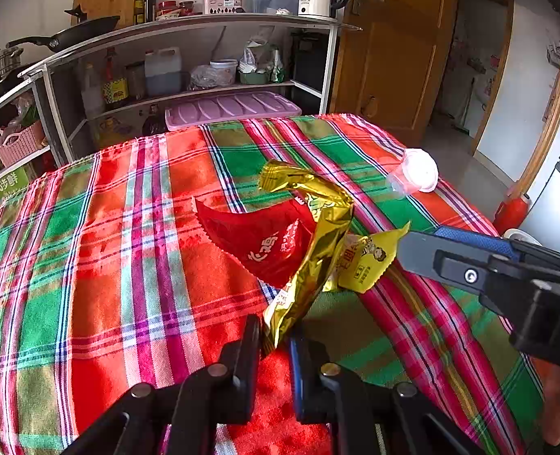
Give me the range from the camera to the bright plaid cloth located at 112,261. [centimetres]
13.8 cm
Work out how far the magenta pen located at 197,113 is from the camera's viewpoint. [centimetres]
can't see any magenta pen
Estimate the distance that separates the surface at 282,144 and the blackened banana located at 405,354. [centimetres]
not in view
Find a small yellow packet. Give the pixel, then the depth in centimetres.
364,257, 11.9 cm
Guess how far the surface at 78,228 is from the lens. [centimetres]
15.8 cm
